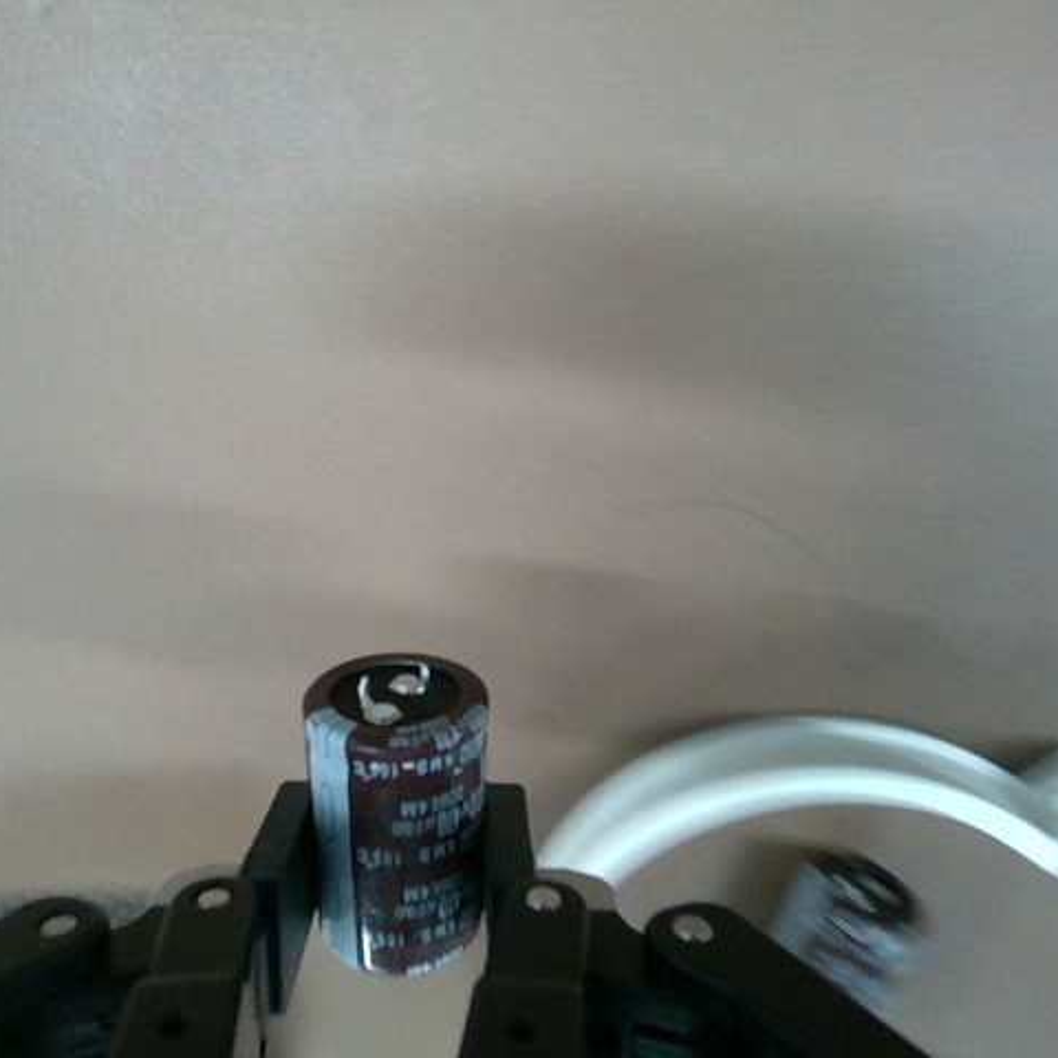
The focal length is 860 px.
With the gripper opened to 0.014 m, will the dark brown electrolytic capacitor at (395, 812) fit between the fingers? Nope.
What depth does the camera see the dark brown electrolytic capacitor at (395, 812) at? About 0.130 m.
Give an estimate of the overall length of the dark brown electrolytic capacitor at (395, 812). About 0.052 m.
